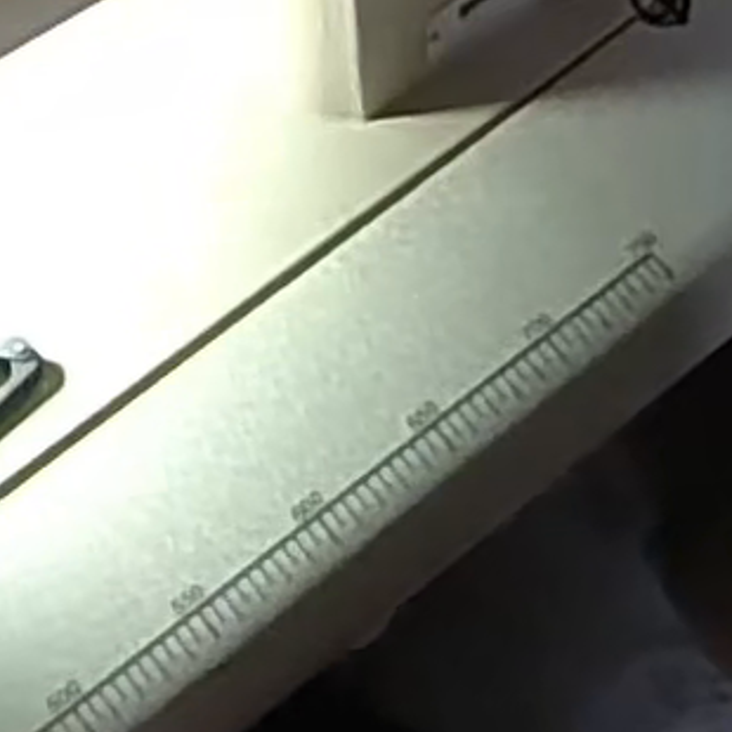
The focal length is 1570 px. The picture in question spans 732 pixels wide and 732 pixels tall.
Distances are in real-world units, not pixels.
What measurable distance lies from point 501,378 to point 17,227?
179mm

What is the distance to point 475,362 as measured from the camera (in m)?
0.55

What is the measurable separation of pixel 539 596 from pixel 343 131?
2.798ft

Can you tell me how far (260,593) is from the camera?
51.9 cm

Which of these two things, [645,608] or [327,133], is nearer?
[327,133]

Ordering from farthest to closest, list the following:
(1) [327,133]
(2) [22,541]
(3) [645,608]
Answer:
(3) [645,608], (1) [327,133], (2) [22,541]

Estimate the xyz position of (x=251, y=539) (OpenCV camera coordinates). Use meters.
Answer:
(-0.038, 0.058, 0.524)

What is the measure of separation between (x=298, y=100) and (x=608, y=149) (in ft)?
0.38

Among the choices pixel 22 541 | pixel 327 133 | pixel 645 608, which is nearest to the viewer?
pixel 22 541

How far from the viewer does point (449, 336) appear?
55.1 cm

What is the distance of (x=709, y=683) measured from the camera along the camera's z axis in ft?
4.30

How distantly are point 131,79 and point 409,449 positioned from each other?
0.16 meters

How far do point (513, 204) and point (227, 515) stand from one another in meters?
0.15

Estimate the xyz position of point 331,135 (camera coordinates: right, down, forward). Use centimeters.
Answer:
(-1.3, -8.3, 58.0)

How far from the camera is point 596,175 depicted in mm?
583

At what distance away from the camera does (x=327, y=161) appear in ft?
1.89

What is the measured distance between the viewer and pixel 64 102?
556 millimetres

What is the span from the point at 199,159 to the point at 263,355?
7.3cm

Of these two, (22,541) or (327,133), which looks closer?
(22,541)

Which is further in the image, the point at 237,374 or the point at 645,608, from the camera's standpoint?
the point at 645,608

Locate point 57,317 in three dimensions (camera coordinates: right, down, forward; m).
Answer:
(-0.109, -0.017, 0.556)

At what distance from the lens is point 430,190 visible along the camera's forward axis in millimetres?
574

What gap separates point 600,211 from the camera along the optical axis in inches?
22.81
